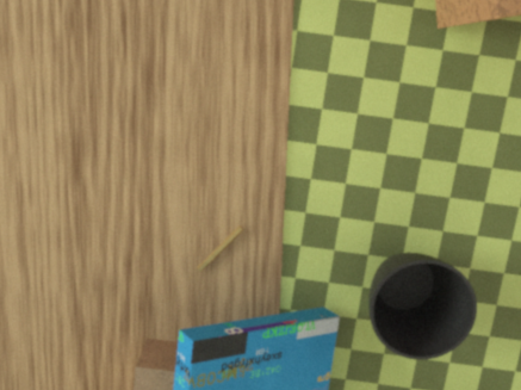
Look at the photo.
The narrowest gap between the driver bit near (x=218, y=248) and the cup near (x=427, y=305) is 7.1 cm.
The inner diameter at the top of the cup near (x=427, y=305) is 4.7 cm.
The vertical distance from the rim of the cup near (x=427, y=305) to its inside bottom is 3.9 cm.
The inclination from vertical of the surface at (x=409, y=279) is 90°.
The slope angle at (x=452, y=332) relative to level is 82°.
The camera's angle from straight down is 12°.
